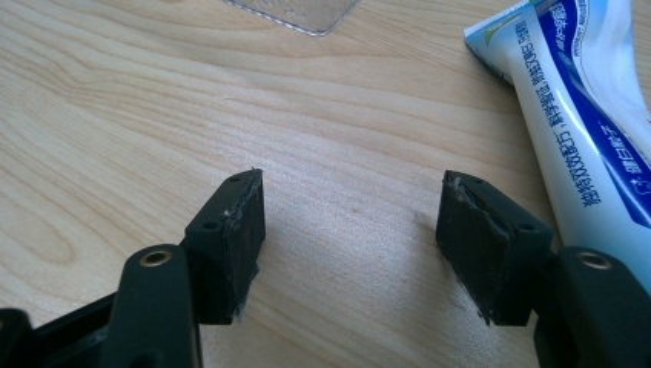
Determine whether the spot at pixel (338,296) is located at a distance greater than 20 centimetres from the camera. no
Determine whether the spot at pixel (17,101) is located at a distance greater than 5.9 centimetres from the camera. yes
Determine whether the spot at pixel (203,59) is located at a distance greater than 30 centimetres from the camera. no
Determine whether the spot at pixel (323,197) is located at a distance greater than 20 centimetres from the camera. no
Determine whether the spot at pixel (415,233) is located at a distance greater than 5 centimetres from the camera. yes
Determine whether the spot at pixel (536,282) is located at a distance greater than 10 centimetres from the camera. no
